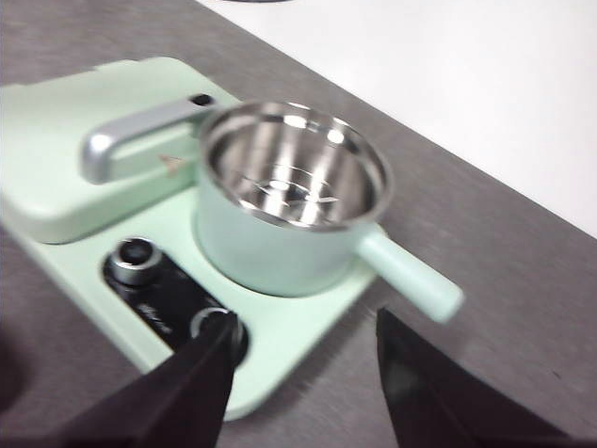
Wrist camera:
The spot at (x=451, y=96): how much farther than the spot at (x=37, y=109) (cm)?

28.0

The spot at (x=459, y=181): how much farther than the small steamer at (x=290, y=210) (cm)?

25.8

The spot at (x=462, y=34): how much farther than the spot at (x=315, y=250) (cm)?

30.7

The spot at (x=124, y=151): how much farther than the spot at (x=128, y=312) (cm)?

4.9

Q: distance between the small steamer at (x=290, y=210) and the spot at (x=315, y=250) (cm)?

8.4

